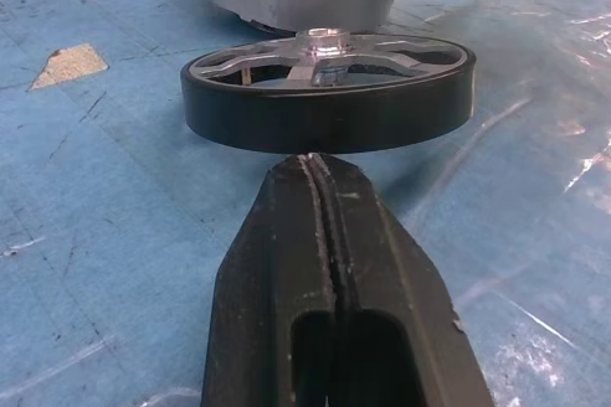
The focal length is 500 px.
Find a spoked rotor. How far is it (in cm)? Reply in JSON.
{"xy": [329, 91], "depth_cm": 10.9}
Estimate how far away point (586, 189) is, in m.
0.146
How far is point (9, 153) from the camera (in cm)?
13.9
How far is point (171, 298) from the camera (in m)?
0.104
